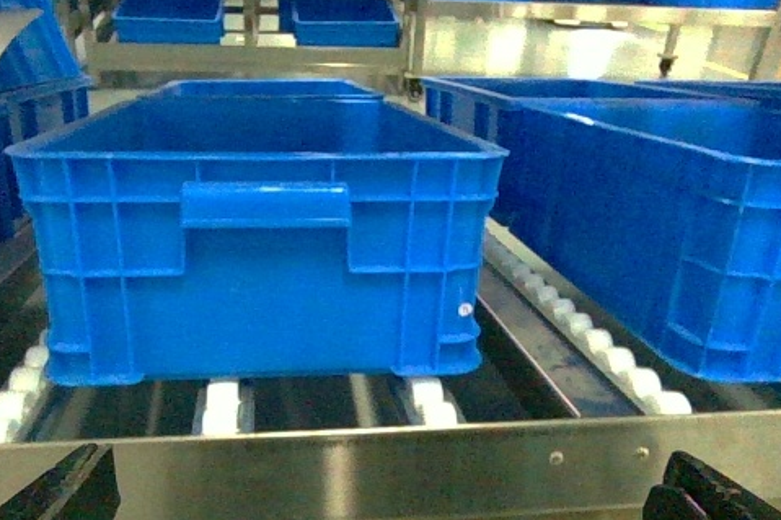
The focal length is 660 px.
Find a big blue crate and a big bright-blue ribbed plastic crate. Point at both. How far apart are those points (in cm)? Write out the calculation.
Big blue crate: at (227, 237), depth ≈ 43.5 cm
Big bright-blue ribbed plastic crate: at (690, 214), depth ≈ 48.7 cm
Difference in the image plane ≈ 33.7 cm
Depth difference = 48.7 − 43.5 = 5.2 cm
Distance = √(difference in the image plane² + depth difference²) = √(33.7² + 5.2²) = 34.1 cm
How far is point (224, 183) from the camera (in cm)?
41.5
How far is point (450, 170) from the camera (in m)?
0.434
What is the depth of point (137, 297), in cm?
44.8
